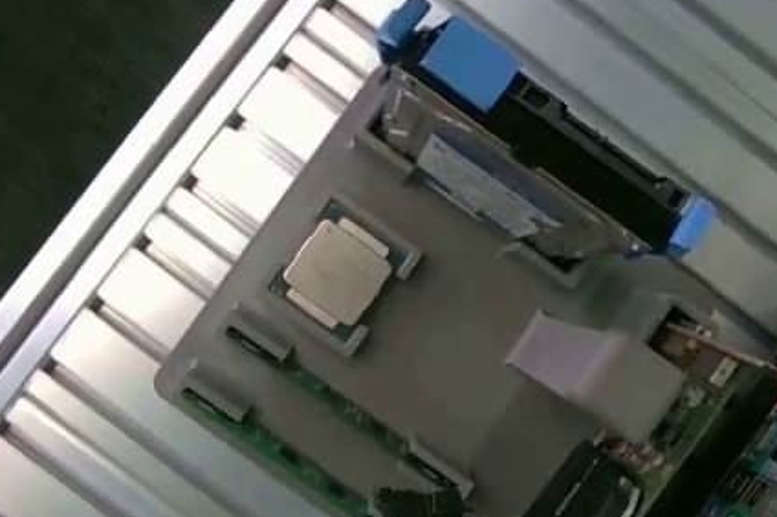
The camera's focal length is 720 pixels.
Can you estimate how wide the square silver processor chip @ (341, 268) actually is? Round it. 4 cm.
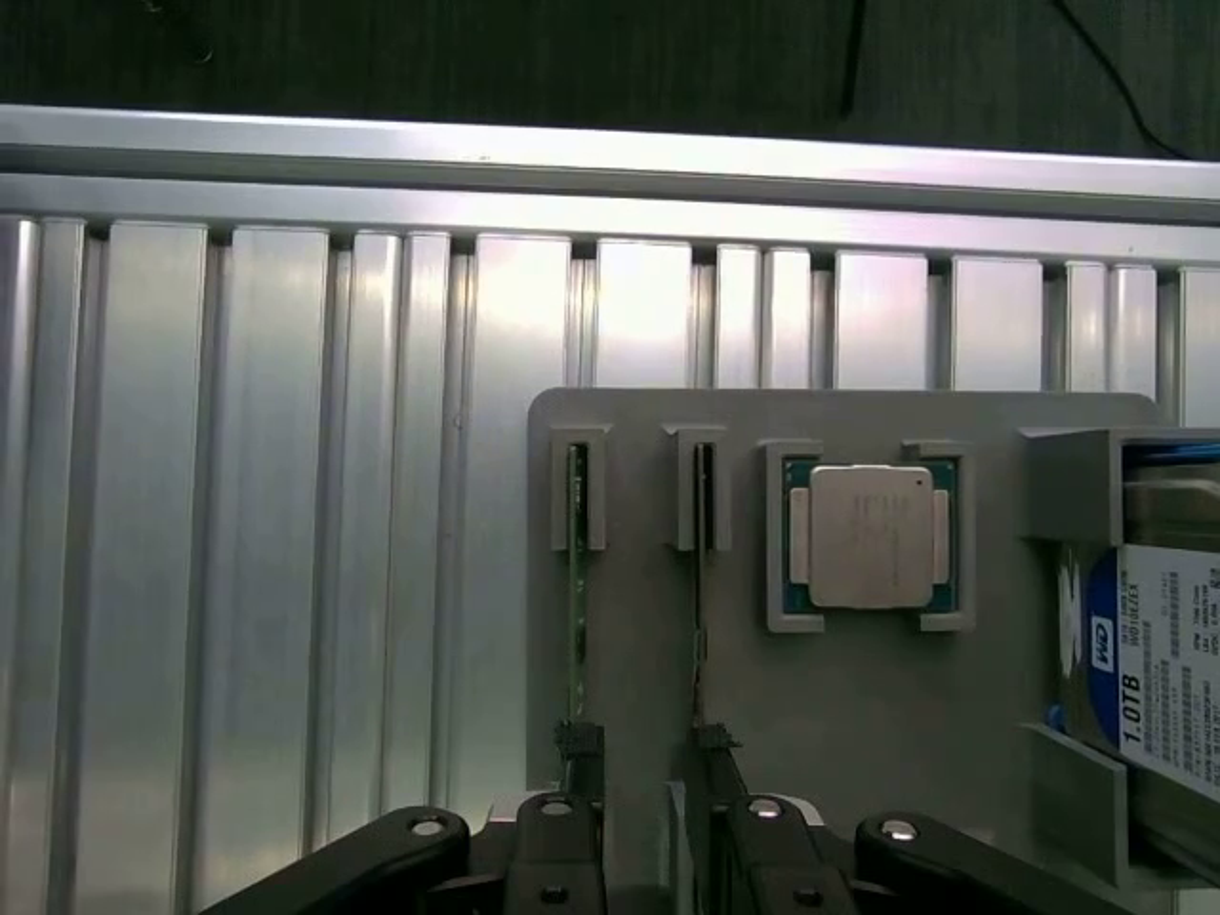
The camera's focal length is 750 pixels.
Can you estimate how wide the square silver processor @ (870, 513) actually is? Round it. 4 cm.
